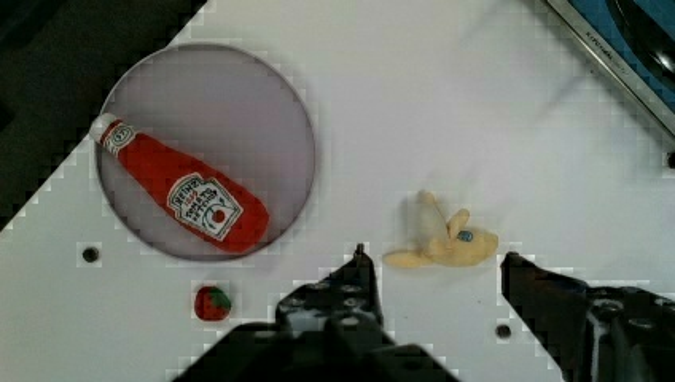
Which would the camera see as farther away: pixel (433,139) or pixel (96,45)?
Answer: pixel (96,45)
Pixel (408,301) to pixel (354,338), how far?
Answer: 49.6 cm
Pixel (225,51) from the banana @ (441,242), distance? It may not be in the frame, in which case answer "N/A".
Answer: 33.6 cm
